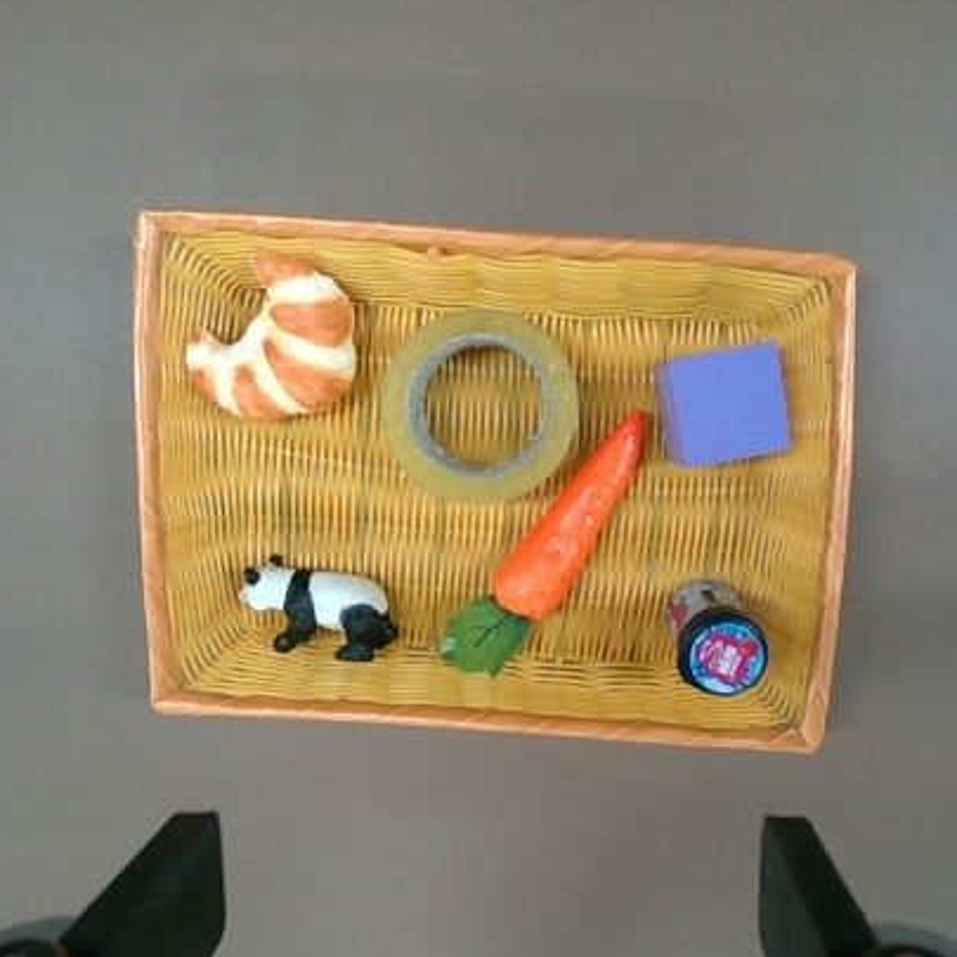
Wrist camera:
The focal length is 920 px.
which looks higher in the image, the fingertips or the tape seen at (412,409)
the tape seen at (412,409)
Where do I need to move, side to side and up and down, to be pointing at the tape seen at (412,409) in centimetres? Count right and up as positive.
-6.9, +9.6
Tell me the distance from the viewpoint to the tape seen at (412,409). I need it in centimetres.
52.8
